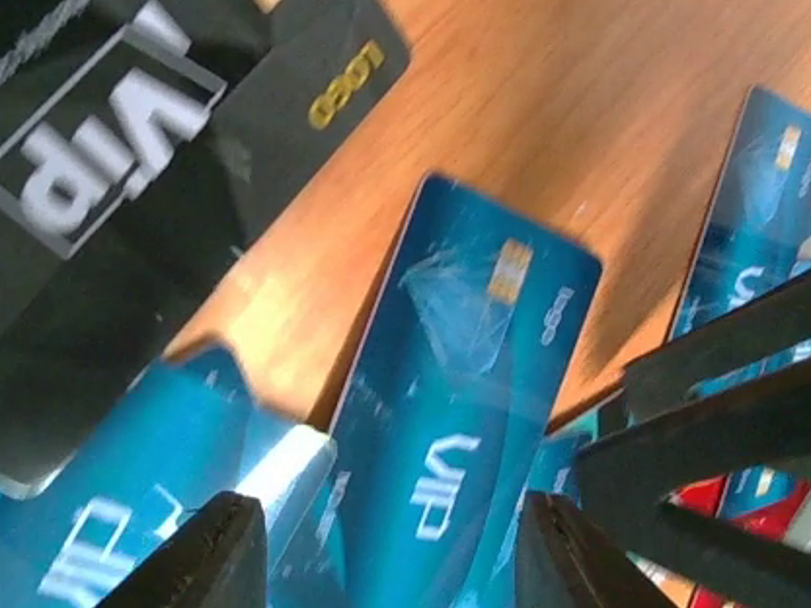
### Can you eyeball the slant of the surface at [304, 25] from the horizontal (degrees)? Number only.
2

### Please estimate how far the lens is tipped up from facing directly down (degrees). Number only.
44

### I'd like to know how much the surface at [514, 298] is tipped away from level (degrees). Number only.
6

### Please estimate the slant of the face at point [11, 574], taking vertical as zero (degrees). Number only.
85

